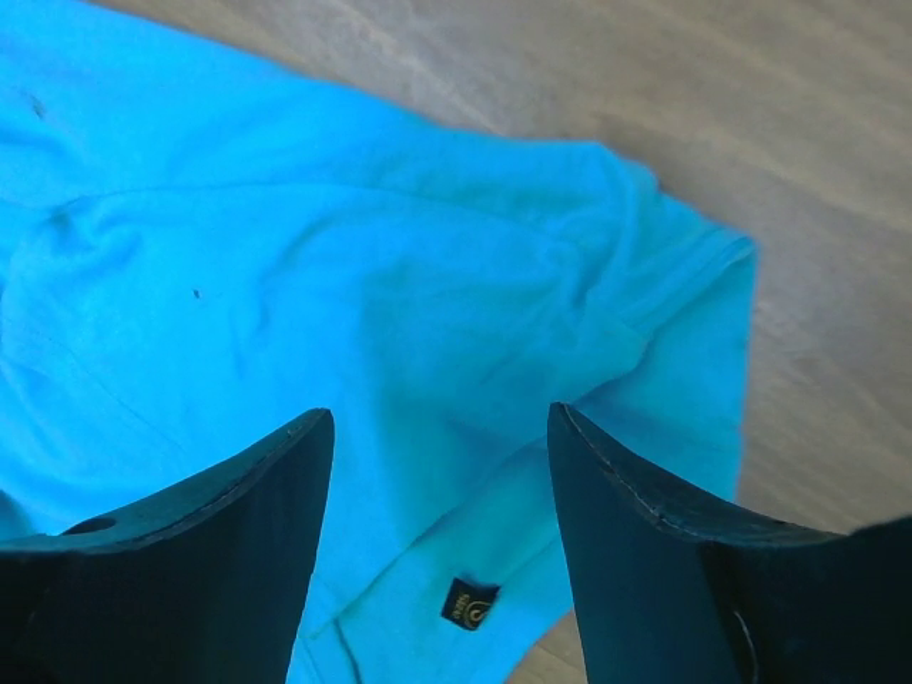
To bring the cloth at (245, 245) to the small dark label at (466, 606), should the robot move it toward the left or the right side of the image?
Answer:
right
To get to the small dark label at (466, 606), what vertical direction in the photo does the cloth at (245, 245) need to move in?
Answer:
down
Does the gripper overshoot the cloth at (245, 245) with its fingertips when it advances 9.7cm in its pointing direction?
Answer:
Yes.
